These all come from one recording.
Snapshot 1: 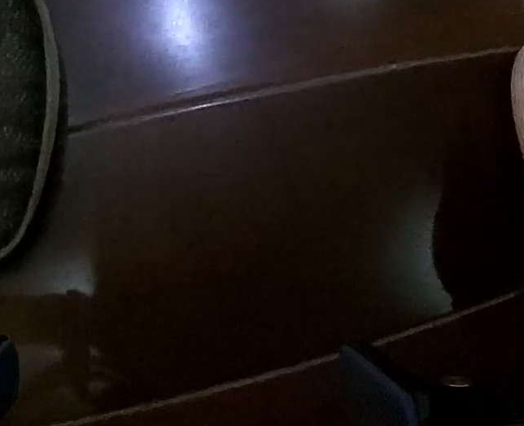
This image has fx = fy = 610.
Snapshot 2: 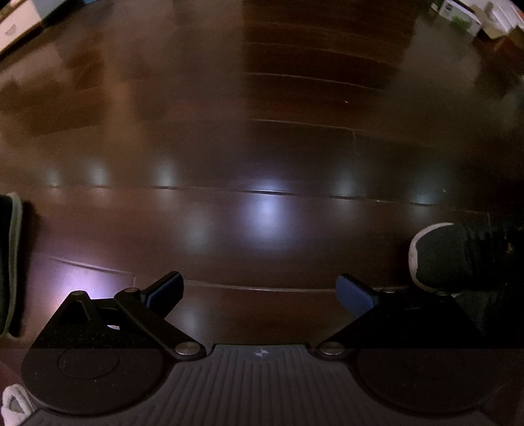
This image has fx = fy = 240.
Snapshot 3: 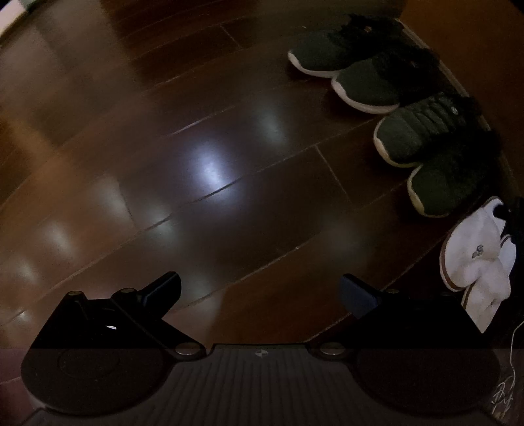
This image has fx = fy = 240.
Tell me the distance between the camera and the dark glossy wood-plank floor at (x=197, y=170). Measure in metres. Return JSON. {"answer_m": 0.306}
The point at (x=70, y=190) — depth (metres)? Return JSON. {"answer_m": 0.289}
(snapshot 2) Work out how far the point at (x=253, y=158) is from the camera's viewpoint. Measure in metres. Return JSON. {"answer_m": 0.298}
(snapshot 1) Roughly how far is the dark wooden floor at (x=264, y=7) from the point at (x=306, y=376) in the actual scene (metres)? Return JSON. {"answer_m": 0.163}
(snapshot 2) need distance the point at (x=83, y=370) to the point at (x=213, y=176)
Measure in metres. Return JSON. {"answer_m": 0.263}
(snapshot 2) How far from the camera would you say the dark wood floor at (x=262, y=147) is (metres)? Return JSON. {"answer_m": 0.303}
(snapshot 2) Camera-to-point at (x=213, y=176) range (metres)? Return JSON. {"answer_m": 0.287}
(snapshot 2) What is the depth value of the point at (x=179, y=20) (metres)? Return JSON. {"answer_m": 0.428}
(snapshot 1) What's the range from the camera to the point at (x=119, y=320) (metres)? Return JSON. {"answer_m": 0.239}
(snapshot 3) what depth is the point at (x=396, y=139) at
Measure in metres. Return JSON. {"answer_m": 0.308}
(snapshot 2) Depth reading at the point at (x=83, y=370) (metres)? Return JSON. {"answer_m": 0.041}
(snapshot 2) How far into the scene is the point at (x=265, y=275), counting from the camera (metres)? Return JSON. {"answer_m": 0.252}
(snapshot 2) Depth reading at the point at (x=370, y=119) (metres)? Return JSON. {"answer_m": 0.334}
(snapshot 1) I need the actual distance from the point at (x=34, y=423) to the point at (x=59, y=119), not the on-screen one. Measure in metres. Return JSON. {"answer_m": 0.129}
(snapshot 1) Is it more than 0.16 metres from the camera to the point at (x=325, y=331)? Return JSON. {"answer": true}
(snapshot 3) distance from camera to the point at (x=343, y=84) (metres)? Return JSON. {"answer_m": 0.328}
